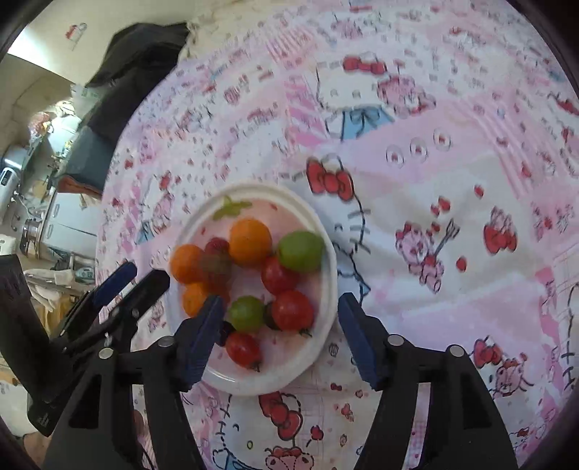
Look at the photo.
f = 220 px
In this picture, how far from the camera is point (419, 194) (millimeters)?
Approximately 134 mm.
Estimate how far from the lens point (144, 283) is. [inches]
About 5.0 in.
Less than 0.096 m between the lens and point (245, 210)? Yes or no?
No.
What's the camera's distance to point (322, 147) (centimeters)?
17.4 cm, roughly.
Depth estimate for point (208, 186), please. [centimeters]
About 25.2 cm from the camera.
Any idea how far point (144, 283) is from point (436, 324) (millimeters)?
It comes to 194 mm.
